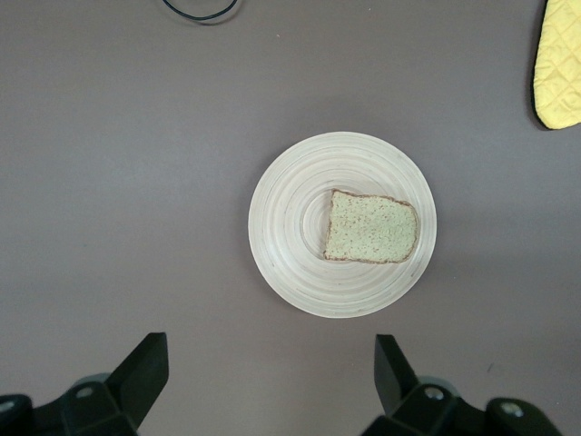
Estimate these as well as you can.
[INFO] the bread forward distance from tips along the tool axis: 41.5 cm
[INFO] TCP correction for the bread: Right 14.2 cm, up 1.4 cm
